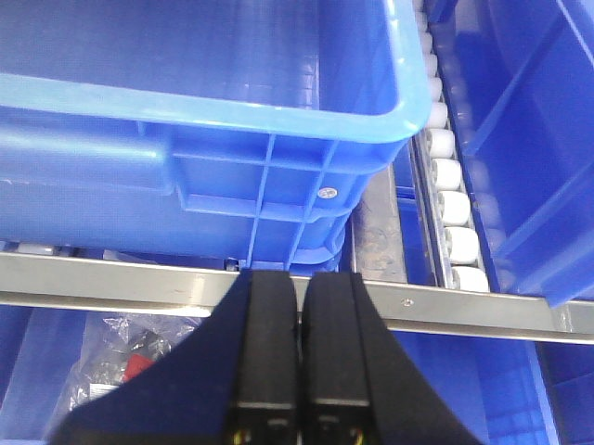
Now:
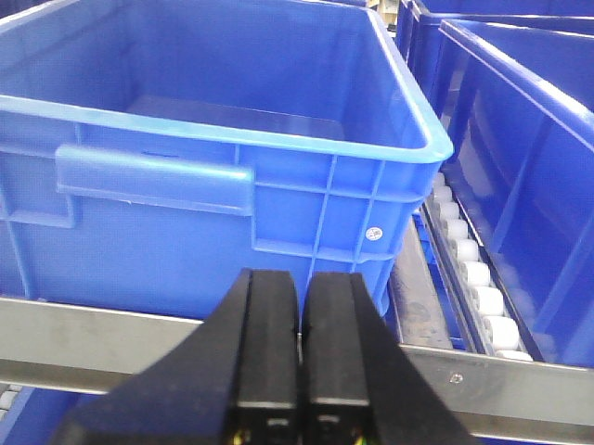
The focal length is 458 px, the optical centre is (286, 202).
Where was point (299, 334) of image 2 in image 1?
on the gripper
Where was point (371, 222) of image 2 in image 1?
[324, 185]
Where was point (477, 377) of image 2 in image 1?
[428, 301]
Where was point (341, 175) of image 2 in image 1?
[284, 144]
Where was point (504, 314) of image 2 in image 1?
[467, 225]
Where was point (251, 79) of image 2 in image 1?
out of view
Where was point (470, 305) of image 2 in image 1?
[434, 214]
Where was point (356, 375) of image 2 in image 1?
on the gripper
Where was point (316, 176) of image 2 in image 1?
[251, 144]
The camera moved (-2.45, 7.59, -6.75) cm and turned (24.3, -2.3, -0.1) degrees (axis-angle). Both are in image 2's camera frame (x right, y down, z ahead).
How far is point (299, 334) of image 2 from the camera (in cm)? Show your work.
Same point in image 1: it moves with the camera, so can't triangulate
Depth ≈ 9.7 cm
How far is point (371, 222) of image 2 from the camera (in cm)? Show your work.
Same point in image 1: (324, 185)
Lens distortion: small
With the camera's turn undone = (324, 185) rotated by (-24.3, 2.3, 0.1) degrees = (346, 389)
Disparity in y = 389 - 222 = 167 px
Pixels from centre = 389 - 202 = 187 px
Depth = (focal length × move down - pixels from centre × move ahead) / disparity = (458 × 7.59 - 187 × (-6.75)) / 167 = (3476.22 - (-1262.25)) / 167 = 4738.47 / 167 = 28.4 cm
